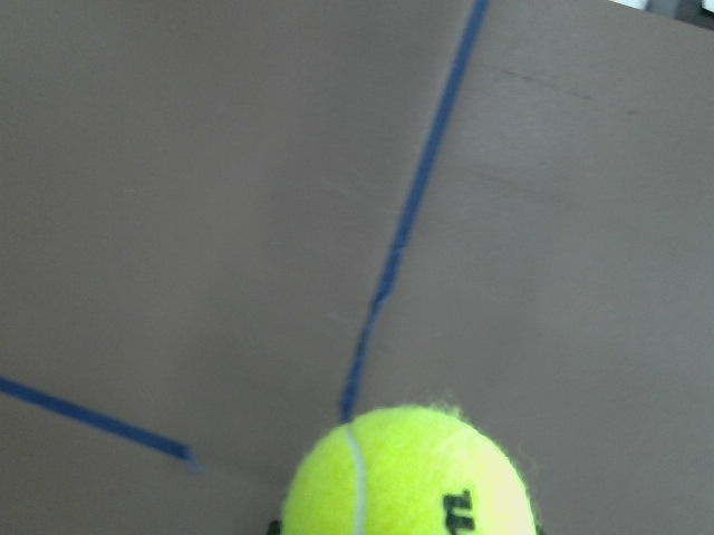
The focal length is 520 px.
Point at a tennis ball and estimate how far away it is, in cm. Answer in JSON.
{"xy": [403, 470], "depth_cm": 13.0}
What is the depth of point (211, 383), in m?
0.345
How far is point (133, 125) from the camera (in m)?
0.371
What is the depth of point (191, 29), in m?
0.380
